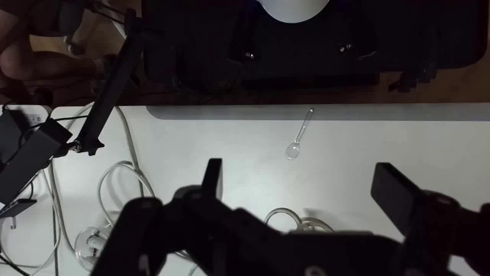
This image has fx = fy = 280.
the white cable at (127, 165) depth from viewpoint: 732 mm.
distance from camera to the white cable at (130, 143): 725 mm.
